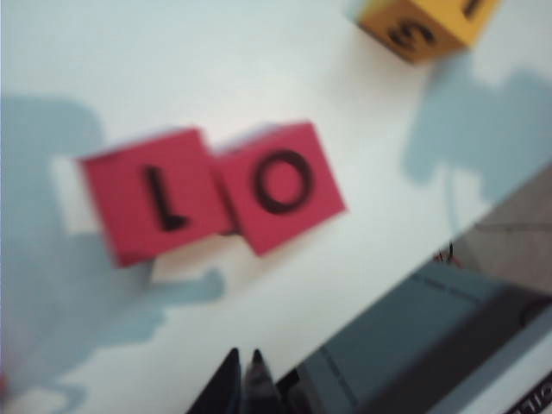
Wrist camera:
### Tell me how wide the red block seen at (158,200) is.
~5.0 cm

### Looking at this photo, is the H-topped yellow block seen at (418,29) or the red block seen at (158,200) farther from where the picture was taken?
The H-topped yellow block

